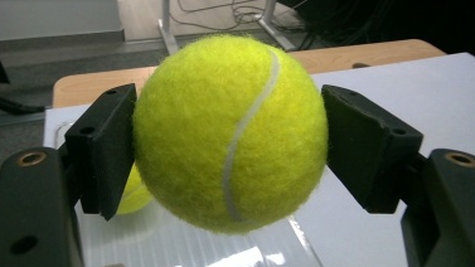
I need the width of the tennis ball @ (229, 137). I need it in centimeters. Tell me briefly. To grasp the tennis ball @ (229, 137), the gripper must open about 6.6 centimeters.
